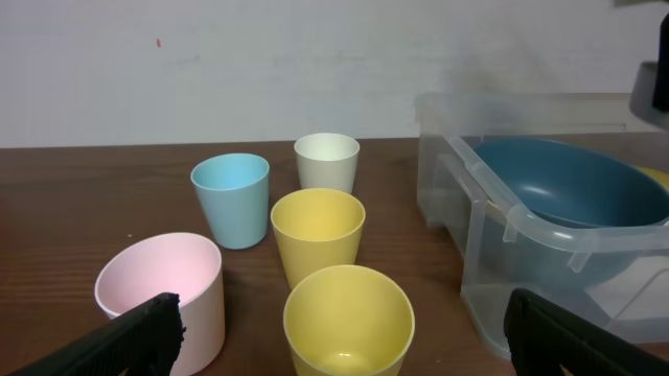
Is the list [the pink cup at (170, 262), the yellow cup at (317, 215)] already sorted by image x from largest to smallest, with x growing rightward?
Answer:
no
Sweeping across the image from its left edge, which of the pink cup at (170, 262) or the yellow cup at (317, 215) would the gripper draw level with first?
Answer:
the pink cup
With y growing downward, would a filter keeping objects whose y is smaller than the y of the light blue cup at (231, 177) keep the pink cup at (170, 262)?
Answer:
no
